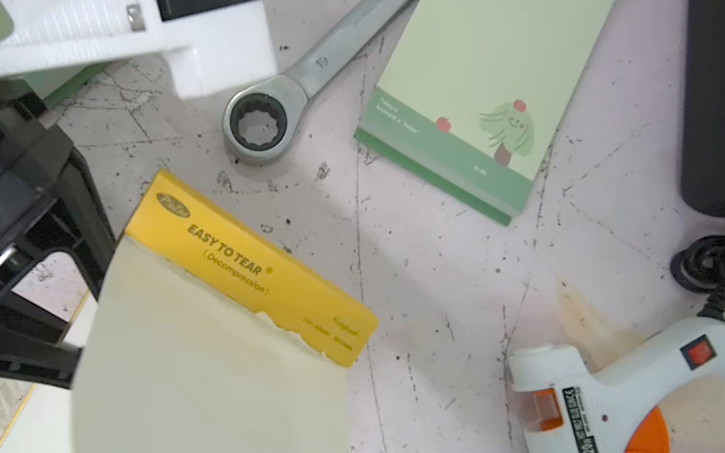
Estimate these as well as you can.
the ratchet wrench @ column 343, row 37 depth value	27.8 cm.
the point at column 204, row 206 camera distance	15.8 cm.
sensor-to-white glue gun @ column 595, row 435 distance	24.6 cm.
more remote of the point at column 665, row 180 and the point at column 604, row 419	The point at column 665, row 180.
the point at column 521, row 291 depth	27.8 cm.
d(the ratchet wrench @ column 343, row 37, the white glue gun @ column 595, row 435)	21.4 cm.
the point at column 546, row 107 to the point at column 665, row 180 straight line	7.8 cm.
range the point at column 569, row 198 to the point at column 476, row 256	6.0 cm.
